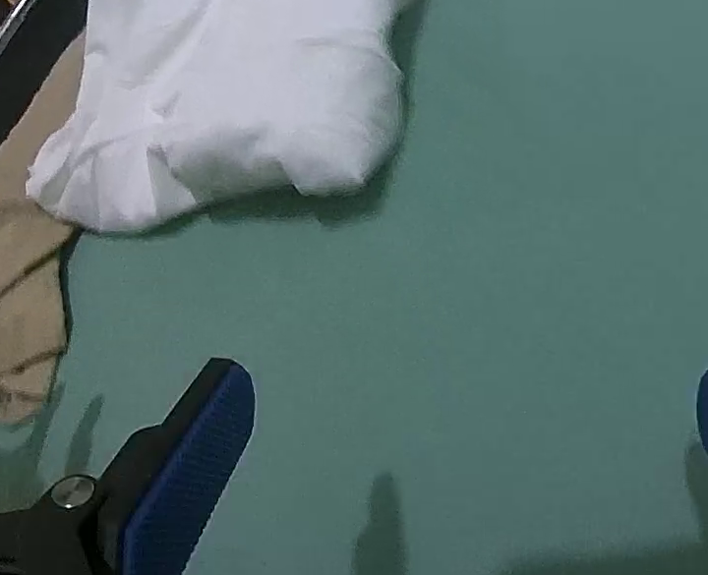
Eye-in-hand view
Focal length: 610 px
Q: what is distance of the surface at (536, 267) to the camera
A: 0.211 m
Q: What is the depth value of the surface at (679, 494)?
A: 0.157 m
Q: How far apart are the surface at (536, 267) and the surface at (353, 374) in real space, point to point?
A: 0.080 m
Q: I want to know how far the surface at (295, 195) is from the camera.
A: 0.288 m
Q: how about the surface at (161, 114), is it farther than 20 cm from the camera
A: yep
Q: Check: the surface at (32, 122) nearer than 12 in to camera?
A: nope
